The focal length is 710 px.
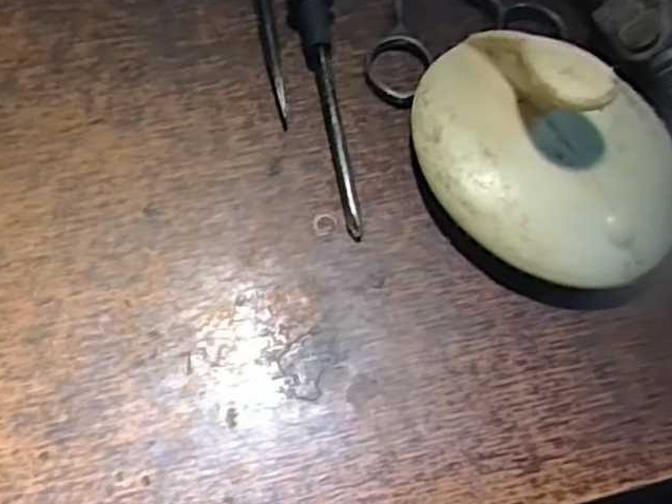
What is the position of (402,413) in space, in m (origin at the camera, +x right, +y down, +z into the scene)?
(0.019, 0.046, 0.200)

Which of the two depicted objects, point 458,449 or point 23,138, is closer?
point 458,449

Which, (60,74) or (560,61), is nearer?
(560,61)

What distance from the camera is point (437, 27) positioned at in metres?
0.270

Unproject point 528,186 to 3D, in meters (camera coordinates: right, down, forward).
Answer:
(0.056, -0.019, 0.215)

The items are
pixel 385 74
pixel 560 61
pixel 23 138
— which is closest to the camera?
pixel 560 61

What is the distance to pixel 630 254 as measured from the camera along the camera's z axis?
0.212 metres

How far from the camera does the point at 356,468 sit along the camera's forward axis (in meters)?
0.193

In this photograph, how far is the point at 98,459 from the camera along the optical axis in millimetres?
188

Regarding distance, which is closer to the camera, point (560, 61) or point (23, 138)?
point (560, 61)

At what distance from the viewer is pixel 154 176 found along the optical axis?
230 mm

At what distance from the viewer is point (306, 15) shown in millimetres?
254

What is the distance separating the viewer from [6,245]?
21.5 cm

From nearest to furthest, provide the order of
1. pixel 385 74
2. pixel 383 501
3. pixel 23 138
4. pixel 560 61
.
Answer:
pixel 383 501 < pixel 560 61 < pixel 23 138 < pixel 385 74

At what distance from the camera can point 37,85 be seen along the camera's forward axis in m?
0.243

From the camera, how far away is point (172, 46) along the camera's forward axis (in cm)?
25.5

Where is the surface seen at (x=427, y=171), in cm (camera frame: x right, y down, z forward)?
(2.8, -2.4, 22.5)

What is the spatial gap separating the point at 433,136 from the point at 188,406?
111mm

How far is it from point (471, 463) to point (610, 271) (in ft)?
0.224

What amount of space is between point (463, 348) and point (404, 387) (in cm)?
2.2

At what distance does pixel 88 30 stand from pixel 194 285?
0.109 meters

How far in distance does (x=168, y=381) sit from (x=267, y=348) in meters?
0.030
